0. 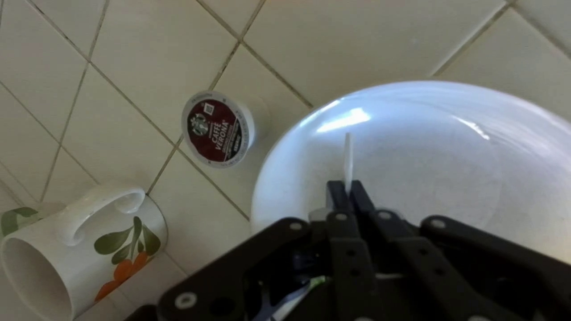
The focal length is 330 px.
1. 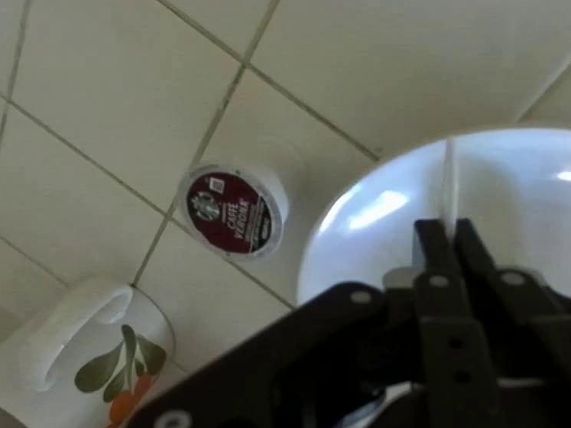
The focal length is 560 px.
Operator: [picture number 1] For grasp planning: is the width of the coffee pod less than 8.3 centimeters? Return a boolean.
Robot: True
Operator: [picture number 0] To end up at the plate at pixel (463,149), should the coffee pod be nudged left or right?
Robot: Right
